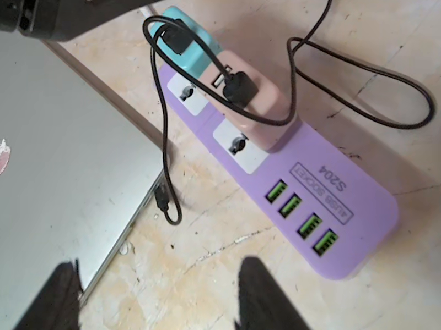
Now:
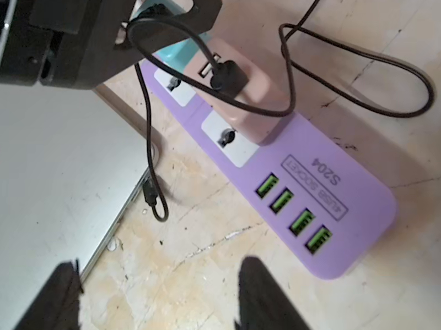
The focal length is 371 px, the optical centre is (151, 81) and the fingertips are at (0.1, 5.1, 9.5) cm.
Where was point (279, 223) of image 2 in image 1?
[288, 227]
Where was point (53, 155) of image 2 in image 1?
[66, 161]
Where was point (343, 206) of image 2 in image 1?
[348, 211]
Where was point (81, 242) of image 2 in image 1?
[94, 245]
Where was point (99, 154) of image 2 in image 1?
[112, 161]
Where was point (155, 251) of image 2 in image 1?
[166, 255]
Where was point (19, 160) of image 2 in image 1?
[32, 165]
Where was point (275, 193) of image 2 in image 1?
[284, 198]
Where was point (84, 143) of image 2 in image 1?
[97, 150]
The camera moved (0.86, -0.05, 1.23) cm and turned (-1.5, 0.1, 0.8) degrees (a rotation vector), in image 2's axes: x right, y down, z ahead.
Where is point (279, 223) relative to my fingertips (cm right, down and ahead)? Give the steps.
Match in image 1: (288, 227)
Lens distortion: small
Without the rotation = (288, 227) rotated by (1.5, -0.1, -0.8) degrees = (288, 214)
Disparity in x = 288 - 279 = 9 px, too small to triangulate
Depth ≈ 17.6 cm
Right of the camera ≈ 6.1 cm
Down from the camera ≈ 6.3 cm
Offset = (right, down, depth) - fingertips = (6.1, 6.3, 17.6) - (0.1, 5.1, 9.5) = (6.0, 1.2, 8.1) cm
Is that point where the fingertips would close? no
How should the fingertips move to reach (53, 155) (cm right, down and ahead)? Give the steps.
Match in image 1: (66, 161)
Lens distortion: small
Without the rotation = (66, 161) rotated by (1.5, -0.1, -0.8) degrees = (67, 152)
Disparity in x = 67 - 53 = 14 px
Pixels from centre = 67 - 151 = -84 px
Depth = (focal length × move right - pixels from centre × move ahead) / disparity = (371 × 0.86 - (-84) × 1.23) / 14 = (319.06 - (-103.32)) / 14 = 422.38 / 14 = 30.2 cm
Right of the camera ≈ -8.0 cm
Down from the camera ≈ 5.6 cm
Offset = (right, down, depth) - fingertips = (-8.0, 5.6, 30.2) - (0.1, 5.1, 9.5) = (-8.1, 0.5, 20.7) cm
Is that point where the fingertips would close? no
